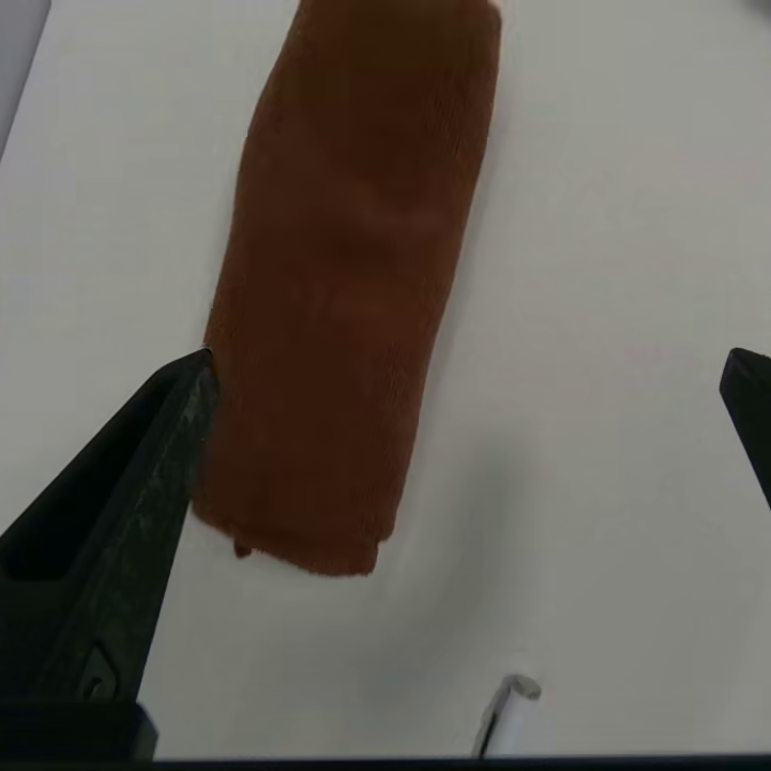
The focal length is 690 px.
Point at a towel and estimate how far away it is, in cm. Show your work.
Pixel: (363, 148)
Edge pixels: (227, 245), (446, 298)
Span in pixels = √((446 − 227)² + (298 − 245)²) = 225 px
Real span ≈ 6.7 cm
Distance from the camera = focal length × real span / span in pixels = 690 × 6.7 / 225 = 20.5 cm
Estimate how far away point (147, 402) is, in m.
0.105
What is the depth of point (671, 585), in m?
0.218
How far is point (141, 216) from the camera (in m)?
0.249
